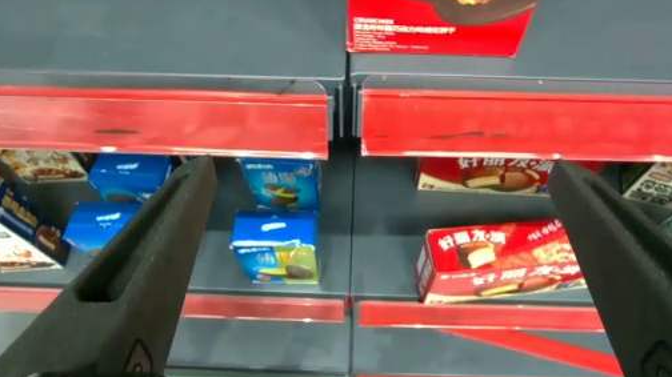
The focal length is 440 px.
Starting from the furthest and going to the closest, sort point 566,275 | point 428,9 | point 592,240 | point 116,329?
point 566,275
point 428,9
point 592,240
point 116,329

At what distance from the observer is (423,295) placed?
52.9cm

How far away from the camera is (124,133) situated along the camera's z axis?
0.247 m

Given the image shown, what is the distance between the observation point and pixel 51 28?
25.2cm

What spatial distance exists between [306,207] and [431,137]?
0.369 m

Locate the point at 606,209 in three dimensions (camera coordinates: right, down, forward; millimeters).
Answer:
(63, 5, 99)

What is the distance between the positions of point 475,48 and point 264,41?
11.3cm

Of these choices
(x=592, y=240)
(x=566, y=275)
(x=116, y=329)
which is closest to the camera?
(x=116, y=329)

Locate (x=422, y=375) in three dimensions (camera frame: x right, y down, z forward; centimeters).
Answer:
(16.5, 35.7, 82.2)

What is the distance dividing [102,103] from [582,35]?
10.31 inches

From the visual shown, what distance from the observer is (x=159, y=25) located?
0.249 m

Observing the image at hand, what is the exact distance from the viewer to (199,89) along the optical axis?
231 millimetres

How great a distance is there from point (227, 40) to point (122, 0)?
0.254 ft

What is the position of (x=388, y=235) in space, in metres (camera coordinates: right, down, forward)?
(0.073, 0.064, 0.597)

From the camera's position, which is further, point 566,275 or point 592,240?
point 566,275

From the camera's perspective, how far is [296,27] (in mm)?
244

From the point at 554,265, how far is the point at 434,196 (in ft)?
0.648

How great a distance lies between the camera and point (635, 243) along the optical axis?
9.0 centimetres

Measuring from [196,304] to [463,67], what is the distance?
1.561 feet

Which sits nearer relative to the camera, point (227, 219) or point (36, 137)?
point (36, 137)

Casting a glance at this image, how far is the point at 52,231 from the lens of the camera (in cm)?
56.5

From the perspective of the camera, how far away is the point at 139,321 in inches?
3.19

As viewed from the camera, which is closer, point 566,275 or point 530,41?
point 530,41
